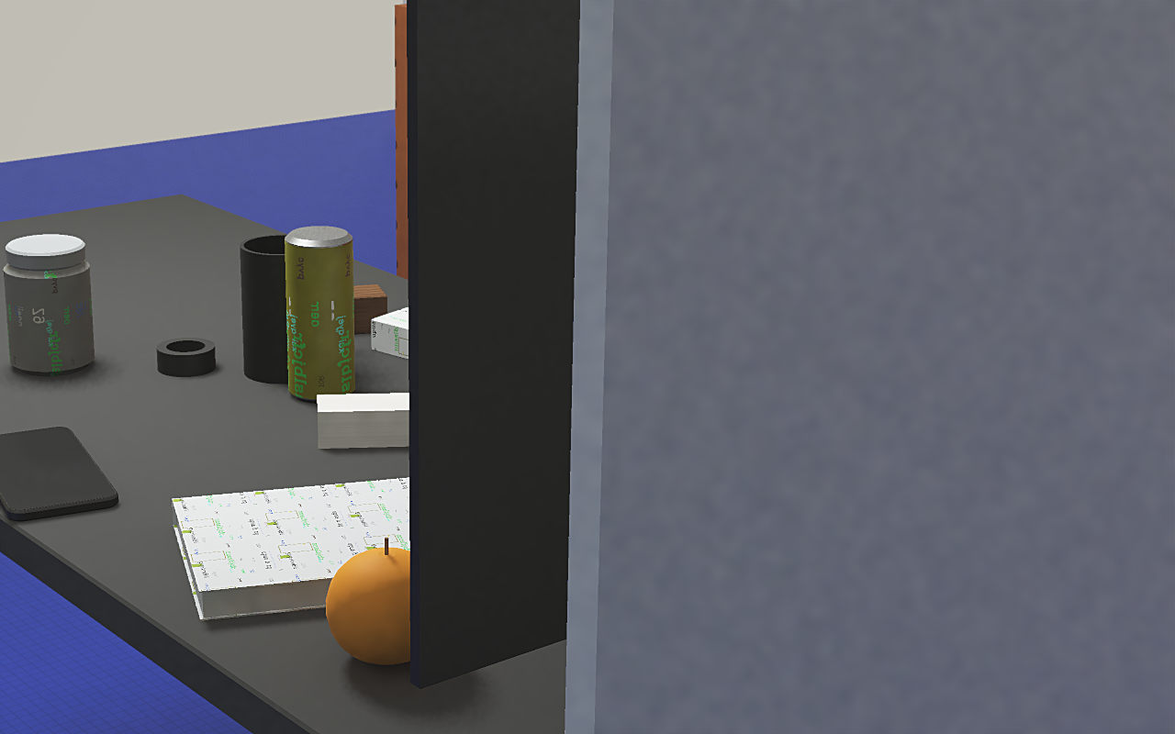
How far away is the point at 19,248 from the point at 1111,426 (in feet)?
3.034

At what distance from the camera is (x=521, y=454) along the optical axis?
99.1 cm

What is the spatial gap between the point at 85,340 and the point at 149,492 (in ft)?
0.925

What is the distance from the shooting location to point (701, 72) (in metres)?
0.830

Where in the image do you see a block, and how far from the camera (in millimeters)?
(363,420), 1512 millimeters

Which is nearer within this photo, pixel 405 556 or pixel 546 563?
pixel 546 563

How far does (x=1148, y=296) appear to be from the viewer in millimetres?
1093

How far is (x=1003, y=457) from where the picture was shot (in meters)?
1.042

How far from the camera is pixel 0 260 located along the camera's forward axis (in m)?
1.986

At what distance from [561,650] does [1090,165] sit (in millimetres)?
422

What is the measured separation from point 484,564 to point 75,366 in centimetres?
76.7

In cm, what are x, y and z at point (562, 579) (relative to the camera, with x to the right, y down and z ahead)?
(-1.3, 10.8, 103.1)

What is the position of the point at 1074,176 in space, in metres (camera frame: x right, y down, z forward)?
(0.245, -0.096, 1.020)

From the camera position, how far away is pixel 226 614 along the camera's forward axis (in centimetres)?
123.7

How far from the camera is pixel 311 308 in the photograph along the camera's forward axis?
1.580m

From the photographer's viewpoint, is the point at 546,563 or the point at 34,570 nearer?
the point at 546,563

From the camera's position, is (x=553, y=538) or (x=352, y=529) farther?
(x=352, y=529)

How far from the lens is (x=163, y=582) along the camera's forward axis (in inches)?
50.53
